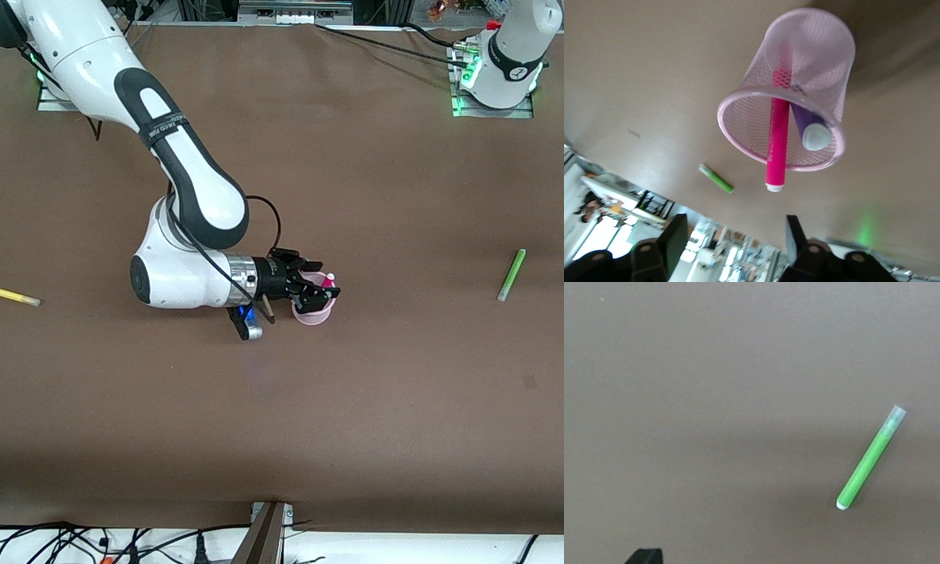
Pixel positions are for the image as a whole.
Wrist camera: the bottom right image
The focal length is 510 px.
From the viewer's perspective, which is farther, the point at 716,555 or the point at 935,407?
the point at 716,555

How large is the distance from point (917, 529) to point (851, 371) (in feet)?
0.636

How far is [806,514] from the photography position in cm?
58.9

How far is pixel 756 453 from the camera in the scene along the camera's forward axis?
0.588 metres

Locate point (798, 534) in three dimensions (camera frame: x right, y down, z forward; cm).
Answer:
(5.5, 12.7, 59.5)

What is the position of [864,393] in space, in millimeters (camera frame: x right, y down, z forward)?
(124, -32, 547)

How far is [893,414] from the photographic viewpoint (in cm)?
54.1

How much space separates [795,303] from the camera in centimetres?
54.5

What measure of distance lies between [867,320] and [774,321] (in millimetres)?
102

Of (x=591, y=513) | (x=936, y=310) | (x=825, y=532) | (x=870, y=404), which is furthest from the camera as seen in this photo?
(x=591, y=513)

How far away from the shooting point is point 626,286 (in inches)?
22.97

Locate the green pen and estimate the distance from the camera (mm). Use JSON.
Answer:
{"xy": [870, 460], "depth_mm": 552}

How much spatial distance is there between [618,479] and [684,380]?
142mm

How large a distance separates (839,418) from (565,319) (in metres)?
0.329

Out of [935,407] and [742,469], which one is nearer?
[935,407]

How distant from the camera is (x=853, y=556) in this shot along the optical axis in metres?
0.586

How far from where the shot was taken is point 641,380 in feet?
1.971

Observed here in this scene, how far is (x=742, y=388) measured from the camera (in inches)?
22.70
